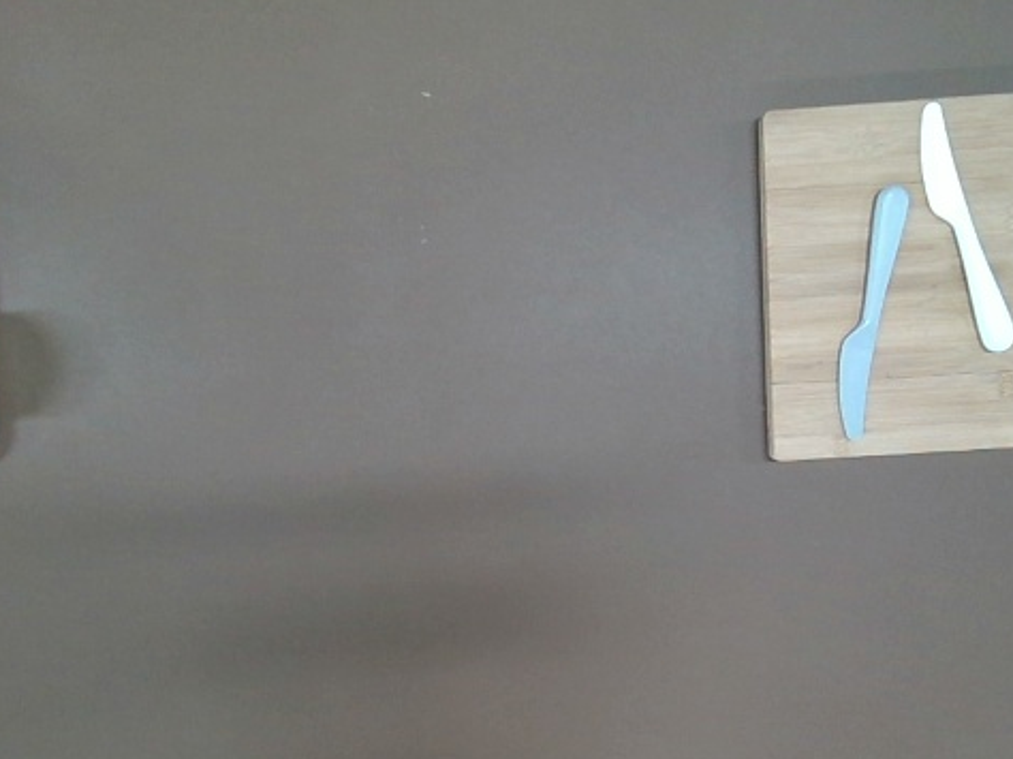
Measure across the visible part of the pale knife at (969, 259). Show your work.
Physical span ≈ 17.3 cm
Edge pixels: (921, 113), (1000, 350)
Span in the image = √((1000 - 921)² + (350 - 113)²) = 250 px
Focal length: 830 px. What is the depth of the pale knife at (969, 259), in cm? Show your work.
Distance from the camera = focal length × physical span / span in the image = 830 × 17.3 / 250 = 57.4 cm
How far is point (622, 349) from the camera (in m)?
0.594
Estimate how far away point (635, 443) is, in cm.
60.4
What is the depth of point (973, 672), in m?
0.624
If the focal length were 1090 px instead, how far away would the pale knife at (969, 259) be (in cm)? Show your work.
Distance from the camera = focal length × physical span / span in the image = 1090 × 17.3 / 250 = 75.4 cm
